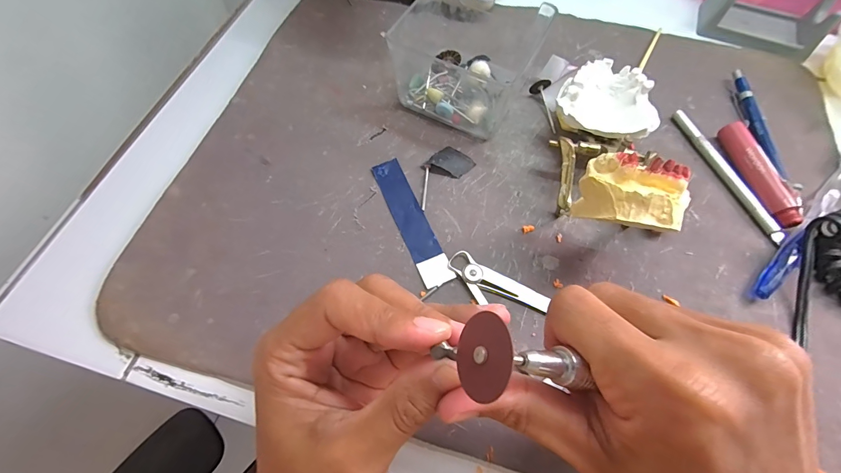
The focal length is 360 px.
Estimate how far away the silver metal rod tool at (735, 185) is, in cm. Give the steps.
Edges: (675, 111), (781, 242)
Physical span across the line of sight ≈ 12.7 cm
Span in pixels = sqrt((781 - 675)^2 + (242 - 111)^2) = 169 px
Distance = focal length * physical span / span in pixels = 360 * 12.7 / 169 = 27.1 cm
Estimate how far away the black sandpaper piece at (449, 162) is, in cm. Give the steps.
Edges: (423, 167), (475, 163)
Physical span across the line of sight ≈ 4.0 cm
Span in pixels = sqrt((475 - 423)^2 + (167 - 163)^2) = 52 px
Distance = focal length * physical span / span in pixels = 360 * 4.0 / 52 = 27.7 cm
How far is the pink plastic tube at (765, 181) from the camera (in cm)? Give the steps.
Edges: (724, 125), (798, 225)
Physical span across the line of sight ≈ 9.2 cm
Span in pixels = sqrt((798 - 724)^2 + (225 - 125)^2) = 124 px
Distance = focal length * physical span / span in pixels = 360 * 9.2 / 124 = 26.7 cm
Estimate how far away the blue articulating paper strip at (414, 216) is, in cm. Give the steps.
Edges: (380, 163), (442, 285)
Physical span across the line of sight ≈ 9.5 cm
Span in pixels = sqrt((442 - 380)^2 + (285 - 163)^2) = 137 px
Distance = focal length * physical span / span in pixels = 360 * 9.5 / 137 = 25.0 cm
